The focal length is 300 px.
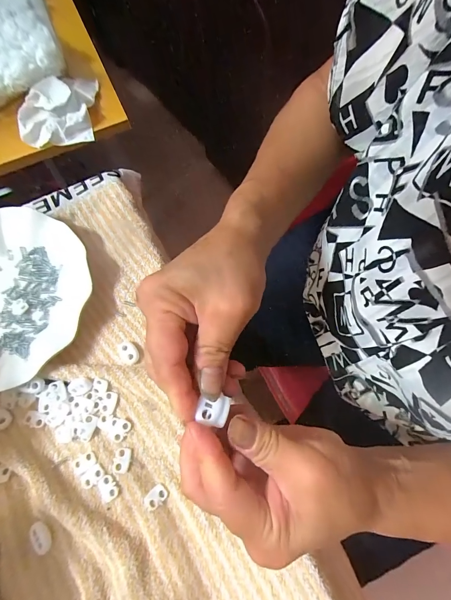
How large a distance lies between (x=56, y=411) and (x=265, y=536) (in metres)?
0.199

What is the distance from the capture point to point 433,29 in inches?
6.35

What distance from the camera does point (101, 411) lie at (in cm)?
26.1

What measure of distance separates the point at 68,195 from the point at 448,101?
35.4cm

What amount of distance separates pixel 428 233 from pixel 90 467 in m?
0.295

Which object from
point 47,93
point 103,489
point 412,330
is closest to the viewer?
point 412,330

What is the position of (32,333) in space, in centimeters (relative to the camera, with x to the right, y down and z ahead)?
(-18.3, 3.2, 28.3)

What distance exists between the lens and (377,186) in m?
0.201

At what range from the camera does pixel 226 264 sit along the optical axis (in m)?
0.163

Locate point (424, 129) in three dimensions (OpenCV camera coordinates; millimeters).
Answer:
(115, -98, 172)

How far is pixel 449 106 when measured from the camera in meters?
0.160

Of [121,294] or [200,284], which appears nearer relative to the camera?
[200,284]

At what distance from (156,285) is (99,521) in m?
0.200

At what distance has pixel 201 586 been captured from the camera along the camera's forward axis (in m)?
0.220

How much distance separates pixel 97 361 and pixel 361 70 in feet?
1.044

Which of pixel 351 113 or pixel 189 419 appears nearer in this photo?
pixel 189 419

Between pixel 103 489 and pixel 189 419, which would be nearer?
pixel 189 419

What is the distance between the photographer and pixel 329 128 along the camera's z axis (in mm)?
259

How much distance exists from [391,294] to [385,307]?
13 mm

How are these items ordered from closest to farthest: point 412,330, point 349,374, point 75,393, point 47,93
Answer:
point 412,330 < point 75,393 < point 349,374 < point 47,93

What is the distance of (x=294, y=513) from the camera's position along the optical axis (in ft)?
0.513

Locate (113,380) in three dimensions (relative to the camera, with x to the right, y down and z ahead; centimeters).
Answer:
(-9.8, 7.0, 26.1)

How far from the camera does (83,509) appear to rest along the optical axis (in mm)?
234
